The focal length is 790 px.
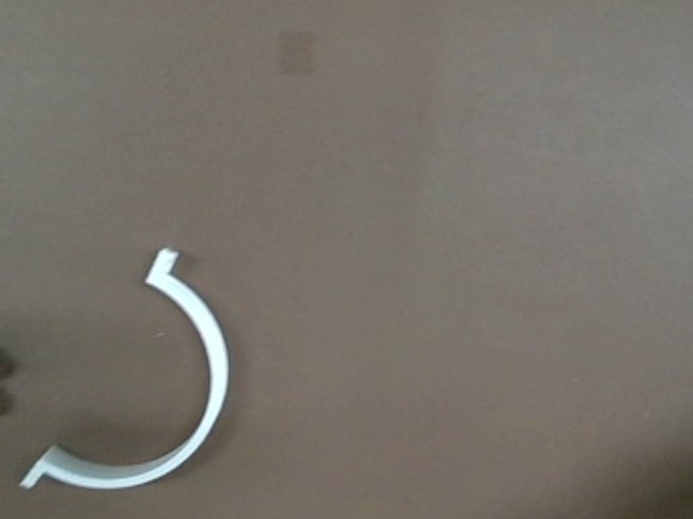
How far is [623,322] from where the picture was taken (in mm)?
575

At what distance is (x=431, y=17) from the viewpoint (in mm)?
557

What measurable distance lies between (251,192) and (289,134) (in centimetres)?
5.0

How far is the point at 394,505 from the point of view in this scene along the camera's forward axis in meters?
0.583

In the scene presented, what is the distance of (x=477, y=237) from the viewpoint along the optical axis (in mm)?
569

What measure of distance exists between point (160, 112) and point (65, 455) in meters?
0.257

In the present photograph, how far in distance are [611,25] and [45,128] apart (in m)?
0.410

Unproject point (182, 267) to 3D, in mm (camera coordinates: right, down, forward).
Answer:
(-117, 6, 568)

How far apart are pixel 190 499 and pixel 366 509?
0.130 m

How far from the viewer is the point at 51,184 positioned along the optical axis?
56.2cm

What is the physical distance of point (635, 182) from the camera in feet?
1.863

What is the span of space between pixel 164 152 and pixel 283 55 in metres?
0.109

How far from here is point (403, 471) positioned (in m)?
0.582

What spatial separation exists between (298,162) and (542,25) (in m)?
0.202

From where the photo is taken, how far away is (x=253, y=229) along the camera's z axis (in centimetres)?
56.7

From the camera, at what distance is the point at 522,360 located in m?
0.577

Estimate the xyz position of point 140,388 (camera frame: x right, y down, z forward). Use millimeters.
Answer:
(-149, 94, 574)

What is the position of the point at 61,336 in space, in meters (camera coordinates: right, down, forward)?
(-0.204, 0.055, 0.570)
